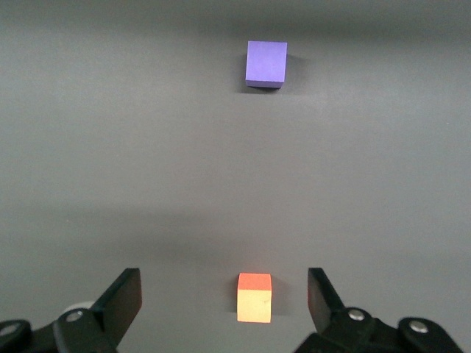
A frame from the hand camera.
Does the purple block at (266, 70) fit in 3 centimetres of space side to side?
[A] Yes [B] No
[B] No

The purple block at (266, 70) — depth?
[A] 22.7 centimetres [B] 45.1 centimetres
[B] 45.1 centimetres

